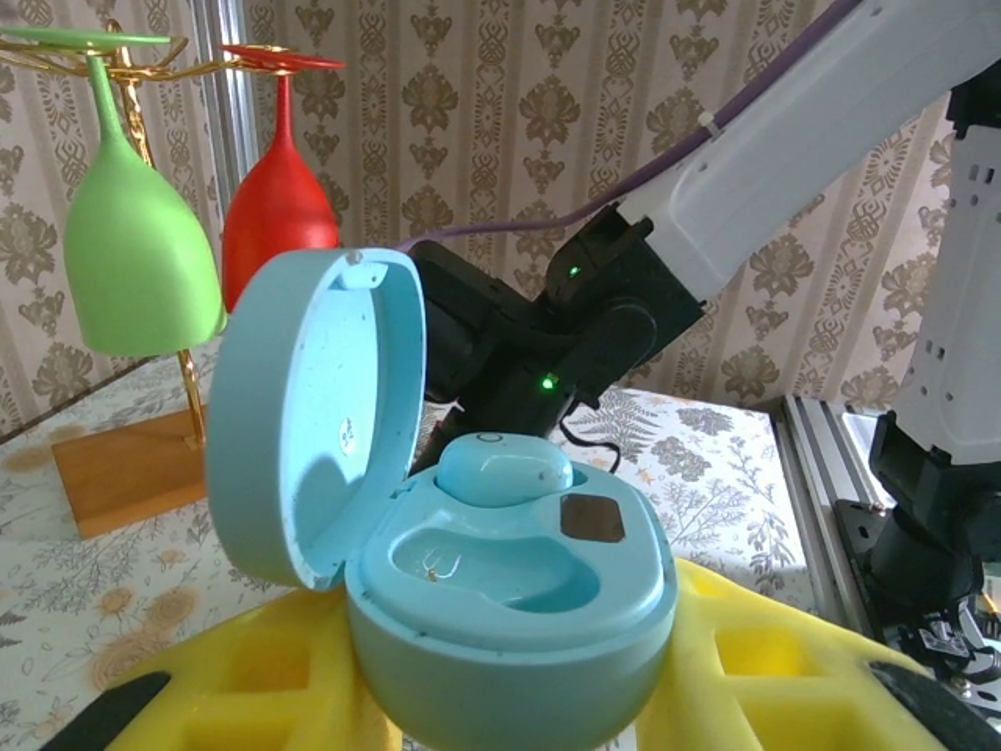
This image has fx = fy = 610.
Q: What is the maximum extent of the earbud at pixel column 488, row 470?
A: 2.0cm
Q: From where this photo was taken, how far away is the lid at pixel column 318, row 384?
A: 7.9cm
